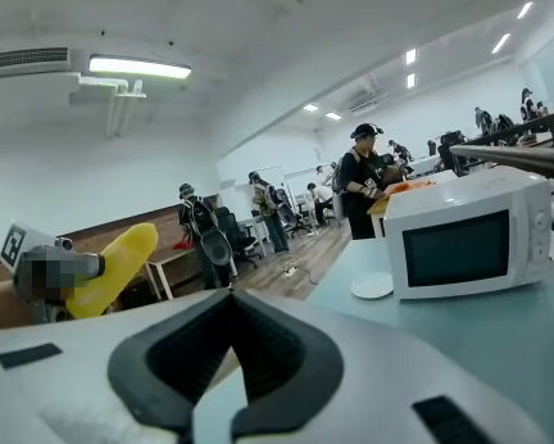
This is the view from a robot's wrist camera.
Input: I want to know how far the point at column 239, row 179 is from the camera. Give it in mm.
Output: Its depth is about 3971 mm.
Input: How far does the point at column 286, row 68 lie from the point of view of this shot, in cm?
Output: About 215.3 cm.
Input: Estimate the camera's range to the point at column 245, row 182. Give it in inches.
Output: About 161.7 in.
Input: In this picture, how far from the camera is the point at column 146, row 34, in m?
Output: Depth: 1.251 m.
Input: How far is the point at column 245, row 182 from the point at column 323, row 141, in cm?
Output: I get 328.8 cm.
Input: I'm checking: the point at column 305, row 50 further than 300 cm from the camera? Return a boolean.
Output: False
